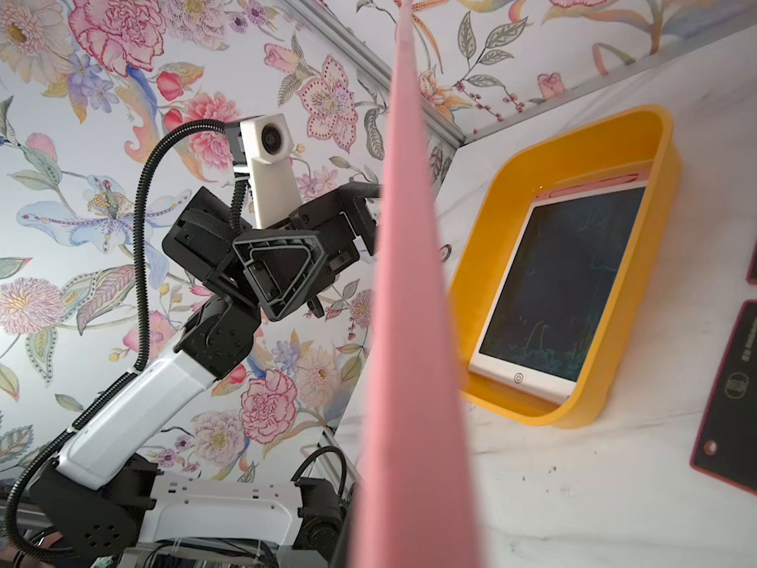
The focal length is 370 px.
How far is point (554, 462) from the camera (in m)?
0.40
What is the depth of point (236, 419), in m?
0.81
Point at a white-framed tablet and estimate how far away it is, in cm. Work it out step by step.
Location: (566, 258)
Opposite edges: (517, 388), (594, 183)
Size in pixels = sqrt((594 - 517)^2 + (388 - 183)^2) = 219 px
Actual size ≈ 27.8 cm
Depth = focal length * actual size / size in pixels = 370 * 27.8 / 219 = 47.0 cm
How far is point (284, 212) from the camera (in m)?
0.31
